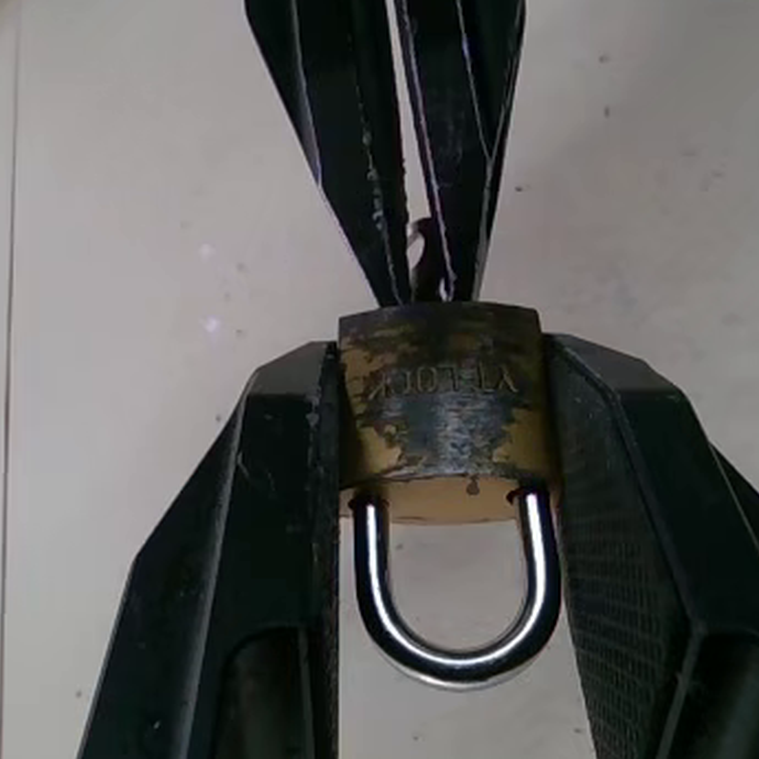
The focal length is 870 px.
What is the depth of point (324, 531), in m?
0.070
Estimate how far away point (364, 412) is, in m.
0.090
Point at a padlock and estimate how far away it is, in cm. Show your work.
Pixel: (447, 430)
Edge pixels: (442, 303), (456, 688)
Size in the image = √((456 - 442)² + (688 - 303)²) = 385 px
Real size ≈ 3.8 cm
Distance from the camera = focal length × real size / size in the image = 870 × 3.8 / 385 = 8.6 cm
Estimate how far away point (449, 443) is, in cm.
8.5
